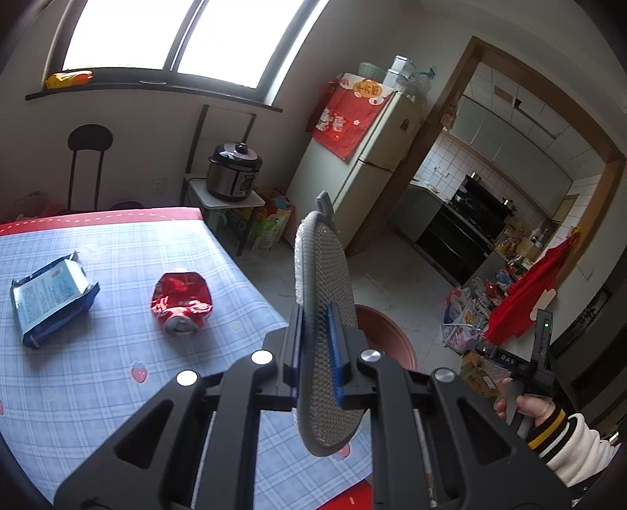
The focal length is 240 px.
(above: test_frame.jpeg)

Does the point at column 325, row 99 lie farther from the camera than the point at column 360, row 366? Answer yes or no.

yes

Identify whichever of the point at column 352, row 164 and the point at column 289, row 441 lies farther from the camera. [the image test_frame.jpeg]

the point at column 352, row 164

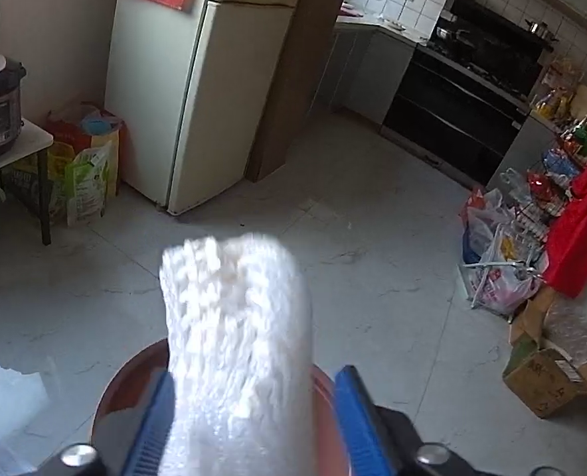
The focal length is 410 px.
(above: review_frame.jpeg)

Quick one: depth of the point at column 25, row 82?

119 cm

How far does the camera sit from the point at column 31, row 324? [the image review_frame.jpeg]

102 cm

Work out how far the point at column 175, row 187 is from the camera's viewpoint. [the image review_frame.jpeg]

148 cm

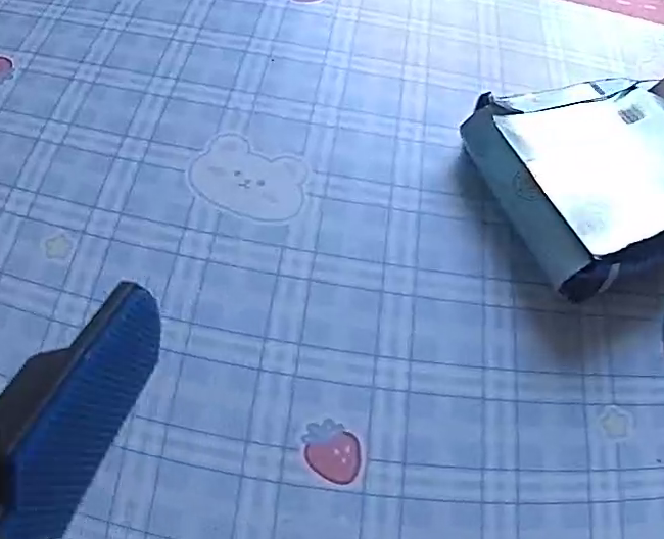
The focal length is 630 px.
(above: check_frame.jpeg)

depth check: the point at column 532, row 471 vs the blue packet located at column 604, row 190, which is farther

the blue packet located at column 604, row 190

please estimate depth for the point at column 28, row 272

29 cm

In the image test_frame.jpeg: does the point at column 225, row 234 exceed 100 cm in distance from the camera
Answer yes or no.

yes

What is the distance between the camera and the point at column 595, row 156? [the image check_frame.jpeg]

33 cm

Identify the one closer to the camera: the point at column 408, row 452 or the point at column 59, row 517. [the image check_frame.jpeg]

the point at column 59, row 517

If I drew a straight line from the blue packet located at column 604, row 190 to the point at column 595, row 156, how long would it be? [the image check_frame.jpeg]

3 cm

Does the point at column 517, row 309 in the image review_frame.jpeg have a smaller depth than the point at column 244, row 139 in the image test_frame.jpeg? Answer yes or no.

no

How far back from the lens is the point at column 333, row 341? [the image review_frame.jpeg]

137 cm

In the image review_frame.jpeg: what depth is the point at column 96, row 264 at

128 cm

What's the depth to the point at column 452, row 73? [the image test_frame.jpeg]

122 cm

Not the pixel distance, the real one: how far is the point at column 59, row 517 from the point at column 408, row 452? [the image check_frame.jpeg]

21 cm

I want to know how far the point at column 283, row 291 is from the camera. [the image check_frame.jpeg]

30 cm

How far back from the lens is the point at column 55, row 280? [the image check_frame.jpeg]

29 cm

